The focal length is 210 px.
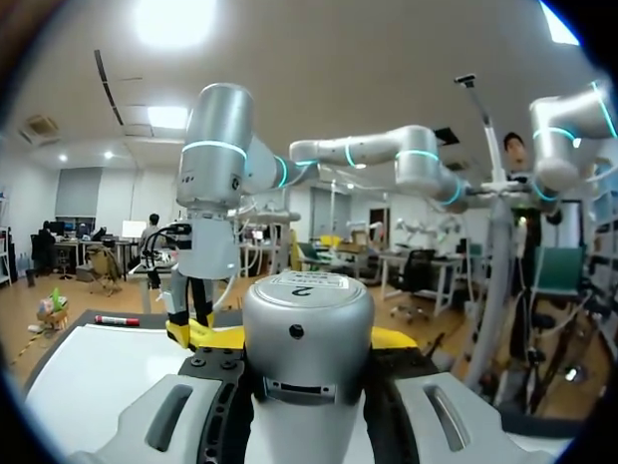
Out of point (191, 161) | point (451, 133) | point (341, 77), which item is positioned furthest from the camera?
point (451, 133)

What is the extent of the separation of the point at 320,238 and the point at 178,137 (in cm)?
377.3

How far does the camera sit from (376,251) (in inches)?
165.82

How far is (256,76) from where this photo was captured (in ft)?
5.739

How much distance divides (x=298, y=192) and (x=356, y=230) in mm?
1610

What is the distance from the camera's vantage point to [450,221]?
2710 millimetres

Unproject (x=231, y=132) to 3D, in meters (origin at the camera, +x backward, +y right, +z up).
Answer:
(-0.246, -0.103, 0.133)

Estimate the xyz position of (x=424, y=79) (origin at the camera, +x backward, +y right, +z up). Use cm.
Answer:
(-151.7, 117.9, 159.7)

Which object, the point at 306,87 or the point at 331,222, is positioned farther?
the point at 331,222

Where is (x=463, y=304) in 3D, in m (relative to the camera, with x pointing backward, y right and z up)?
(-2.433, 2.329, -1.086)

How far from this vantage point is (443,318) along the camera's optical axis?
7.103 feet

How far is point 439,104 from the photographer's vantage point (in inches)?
72.65

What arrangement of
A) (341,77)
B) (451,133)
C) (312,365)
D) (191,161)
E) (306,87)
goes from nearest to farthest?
(312,365), (191,161), (341,77), (306,87), (451,133)

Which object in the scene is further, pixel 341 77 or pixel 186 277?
pixel 341 77

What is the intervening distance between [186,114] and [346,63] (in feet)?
7.148

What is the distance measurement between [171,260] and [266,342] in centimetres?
153.2

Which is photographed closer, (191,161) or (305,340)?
(305,340)

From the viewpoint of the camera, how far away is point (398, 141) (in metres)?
0.491

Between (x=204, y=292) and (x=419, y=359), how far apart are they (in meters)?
0.319

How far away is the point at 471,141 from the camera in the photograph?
2.392 m

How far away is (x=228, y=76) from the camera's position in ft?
5.521

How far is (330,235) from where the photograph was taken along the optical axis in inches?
195.33

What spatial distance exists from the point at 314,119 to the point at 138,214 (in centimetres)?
395.6
